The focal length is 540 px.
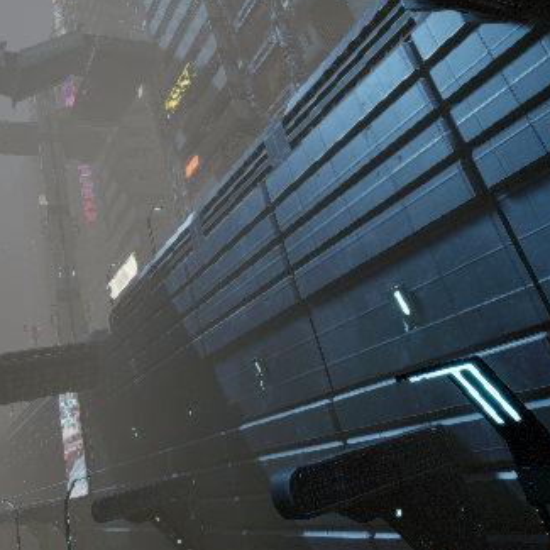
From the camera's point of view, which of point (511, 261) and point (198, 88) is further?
point (198, 88)

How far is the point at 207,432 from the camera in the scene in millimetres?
20575

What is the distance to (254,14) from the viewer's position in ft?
121

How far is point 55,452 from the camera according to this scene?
42041 mm

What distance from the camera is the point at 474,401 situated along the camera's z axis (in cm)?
461

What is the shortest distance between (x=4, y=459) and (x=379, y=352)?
2644 inches

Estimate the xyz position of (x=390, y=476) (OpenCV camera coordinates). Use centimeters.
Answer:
(187, 328, 1020)

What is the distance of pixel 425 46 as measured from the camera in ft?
33.9

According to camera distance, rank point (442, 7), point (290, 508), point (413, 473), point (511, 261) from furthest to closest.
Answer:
point (413, 473) → point (511, 261) → point (290, 508) → point (442, 7)

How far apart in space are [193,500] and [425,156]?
49.7 feet

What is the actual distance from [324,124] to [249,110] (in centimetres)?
2336

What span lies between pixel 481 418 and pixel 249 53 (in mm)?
33086

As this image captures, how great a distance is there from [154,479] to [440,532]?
16486 millimetres

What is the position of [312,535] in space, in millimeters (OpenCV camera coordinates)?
(810, 6325, 15094)

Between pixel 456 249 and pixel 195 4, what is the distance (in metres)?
35.8

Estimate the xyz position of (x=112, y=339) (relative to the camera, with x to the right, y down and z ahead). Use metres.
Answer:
(-8.44, 3.14, 28.03)

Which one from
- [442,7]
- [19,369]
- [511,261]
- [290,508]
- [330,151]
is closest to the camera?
[442,7]

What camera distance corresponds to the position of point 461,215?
10487mm

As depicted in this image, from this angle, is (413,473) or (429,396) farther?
(429,396)

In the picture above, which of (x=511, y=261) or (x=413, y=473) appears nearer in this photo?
(x=511, y=261)

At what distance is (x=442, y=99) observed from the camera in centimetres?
1023

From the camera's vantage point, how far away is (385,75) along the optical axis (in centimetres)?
1123

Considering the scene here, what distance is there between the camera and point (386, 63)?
36.6 feet
